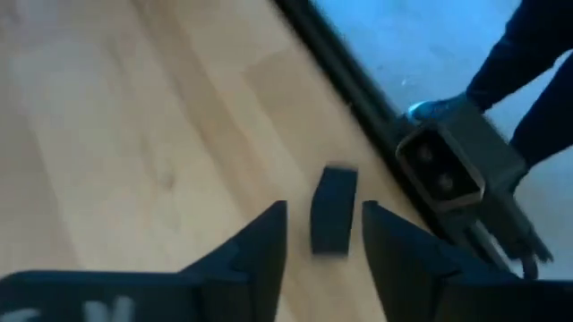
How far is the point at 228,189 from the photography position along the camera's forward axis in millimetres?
177

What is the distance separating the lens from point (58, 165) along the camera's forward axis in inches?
6.97

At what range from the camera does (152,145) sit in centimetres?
18.3

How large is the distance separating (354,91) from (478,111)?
79mm

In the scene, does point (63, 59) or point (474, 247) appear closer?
point (474, 247)

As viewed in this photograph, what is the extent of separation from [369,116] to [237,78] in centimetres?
9.2

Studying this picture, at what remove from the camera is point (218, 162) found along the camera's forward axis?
18.1 cm

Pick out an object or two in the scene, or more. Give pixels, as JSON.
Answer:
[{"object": "black rubber band", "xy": [333, 210]}]

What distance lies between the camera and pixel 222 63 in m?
0.20

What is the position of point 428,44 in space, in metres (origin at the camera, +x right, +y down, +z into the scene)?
(0.213, -0.183, 0.440)

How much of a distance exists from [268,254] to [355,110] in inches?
5.69

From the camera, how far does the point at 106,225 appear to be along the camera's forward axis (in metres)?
0.17

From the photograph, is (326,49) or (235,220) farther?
(326,49)

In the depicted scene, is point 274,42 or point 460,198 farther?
point 274,42

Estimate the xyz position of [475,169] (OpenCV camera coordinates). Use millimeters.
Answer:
(79, 2, 121)

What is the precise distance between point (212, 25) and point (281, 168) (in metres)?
0.12

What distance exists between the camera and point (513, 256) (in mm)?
141

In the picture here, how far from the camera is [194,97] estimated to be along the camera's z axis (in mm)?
193
